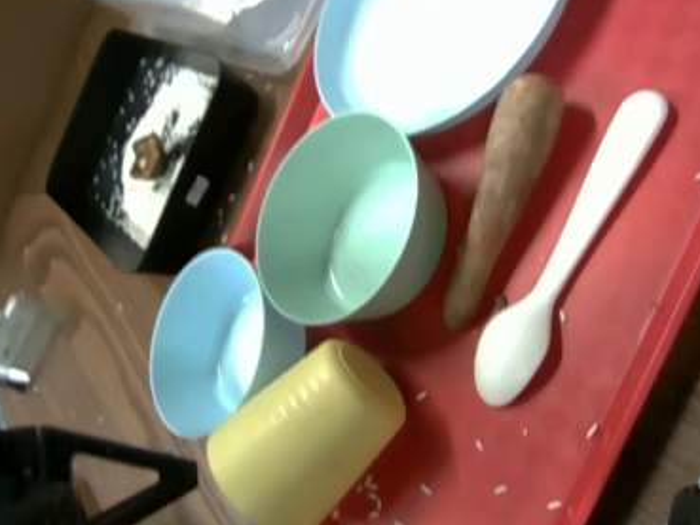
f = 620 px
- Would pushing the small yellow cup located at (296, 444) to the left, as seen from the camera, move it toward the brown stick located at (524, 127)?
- No.
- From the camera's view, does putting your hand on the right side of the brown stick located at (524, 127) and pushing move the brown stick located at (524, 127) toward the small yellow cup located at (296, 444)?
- Yes.
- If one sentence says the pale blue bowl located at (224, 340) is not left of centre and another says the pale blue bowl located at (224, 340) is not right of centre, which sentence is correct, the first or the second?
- The second.
